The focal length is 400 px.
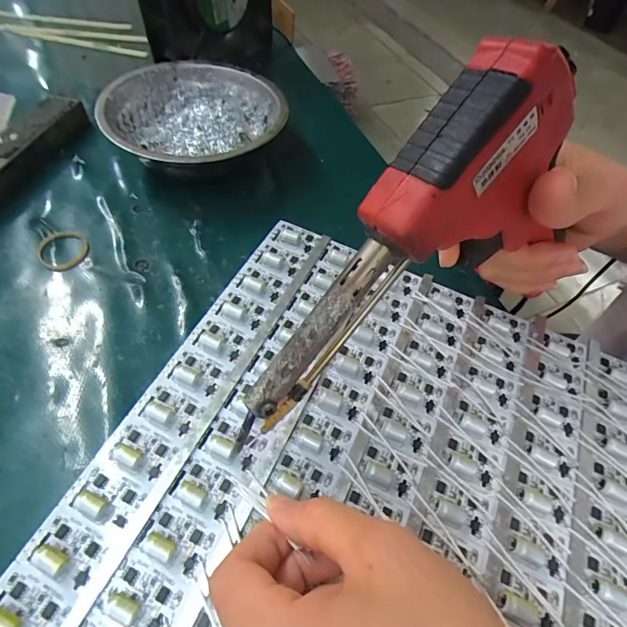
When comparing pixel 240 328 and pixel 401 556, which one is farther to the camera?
pixel 240 328

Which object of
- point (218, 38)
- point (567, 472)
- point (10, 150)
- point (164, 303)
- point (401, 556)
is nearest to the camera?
point (401, 556)

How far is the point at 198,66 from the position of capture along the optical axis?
0.33m

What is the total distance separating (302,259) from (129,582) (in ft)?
0.61

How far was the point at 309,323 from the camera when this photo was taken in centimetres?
15.9

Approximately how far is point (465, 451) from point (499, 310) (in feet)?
0.32

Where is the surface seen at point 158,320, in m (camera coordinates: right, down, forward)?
(-0.090, 0.004, 0.233)

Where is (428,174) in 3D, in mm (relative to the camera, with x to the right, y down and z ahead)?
(40, -48, 140)

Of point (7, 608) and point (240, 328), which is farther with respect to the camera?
point (240, 328)

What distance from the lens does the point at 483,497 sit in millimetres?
190

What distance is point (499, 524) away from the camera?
0.18m

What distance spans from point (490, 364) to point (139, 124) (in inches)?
12.05

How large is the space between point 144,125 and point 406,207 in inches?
10.48

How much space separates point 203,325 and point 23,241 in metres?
0.14

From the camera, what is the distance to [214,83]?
33.2 cm

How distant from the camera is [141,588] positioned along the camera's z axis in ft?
0.53

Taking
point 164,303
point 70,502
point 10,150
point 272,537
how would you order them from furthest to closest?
point 10,150, point 164,303, point 70,502, point 272,537

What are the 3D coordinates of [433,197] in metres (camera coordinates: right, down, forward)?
(0.042, -0.040, 0.139)

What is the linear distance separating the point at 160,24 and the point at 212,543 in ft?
1.30

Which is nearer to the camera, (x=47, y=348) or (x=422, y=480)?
(x=422, y=480)

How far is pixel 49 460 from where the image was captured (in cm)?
18.6

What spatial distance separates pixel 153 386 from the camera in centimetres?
20.8

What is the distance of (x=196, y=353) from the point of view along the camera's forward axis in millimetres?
221
